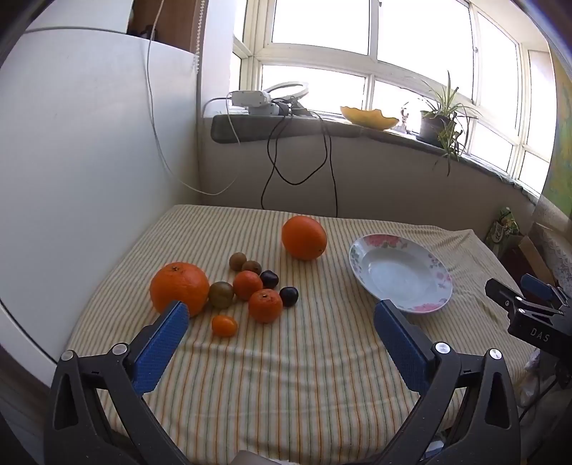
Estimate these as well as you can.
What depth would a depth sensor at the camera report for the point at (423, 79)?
About 89.9 cm.
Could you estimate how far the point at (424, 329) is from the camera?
About 22.4 cm.
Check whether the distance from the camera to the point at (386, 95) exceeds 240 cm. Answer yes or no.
No.
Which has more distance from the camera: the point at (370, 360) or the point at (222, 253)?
The point at (222, 253).
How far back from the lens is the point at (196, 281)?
About 22.7 cm.
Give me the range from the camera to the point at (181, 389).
About 15.8 cm.
